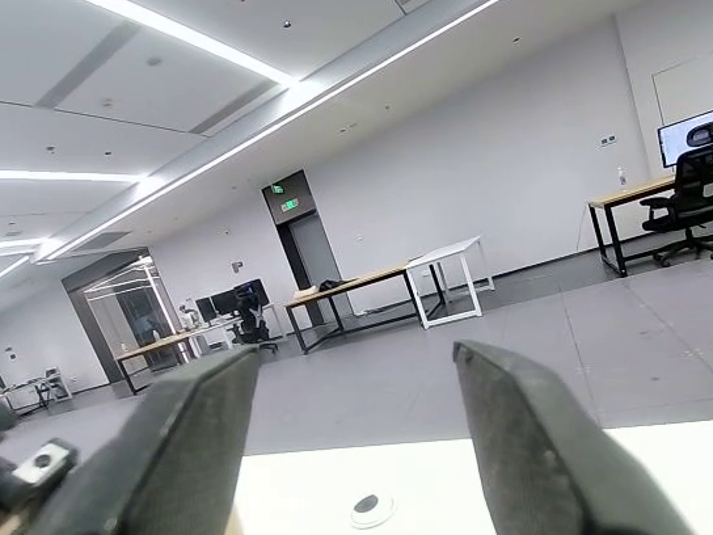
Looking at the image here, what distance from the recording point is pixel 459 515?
0.35 metres

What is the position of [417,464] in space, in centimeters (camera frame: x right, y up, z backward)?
(7.2, -23.5, -44.8)

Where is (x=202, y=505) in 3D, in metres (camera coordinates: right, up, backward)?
(-0.027, -0.042, -0.066)

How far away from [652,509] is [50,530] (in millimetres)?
79

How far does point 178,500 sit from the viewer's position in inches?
2.38

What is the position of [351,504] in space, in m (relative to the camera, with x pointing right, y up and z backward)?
(-0.005, -0.263, -0.417)

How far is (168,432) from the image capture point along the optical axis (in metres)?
0.06

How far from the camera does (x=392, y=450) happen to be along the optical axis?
49.7cm

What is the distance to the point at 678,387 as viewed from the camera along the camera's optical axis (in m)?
1.38

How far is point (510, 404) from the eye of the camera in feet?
0.22

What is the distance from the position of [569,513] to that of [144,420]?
0.07 meters

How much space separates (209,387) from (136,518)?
0.02m

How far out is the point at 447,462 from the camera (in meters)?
0.43

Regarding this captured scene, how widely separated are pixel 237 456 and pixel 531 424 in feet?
0.20

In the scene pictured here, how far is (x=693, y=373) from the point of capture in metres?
1.42

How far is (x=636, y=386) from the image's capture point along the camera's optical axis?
147.5 centimetres

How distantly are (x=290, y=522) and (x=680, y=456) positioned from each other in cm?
39.4
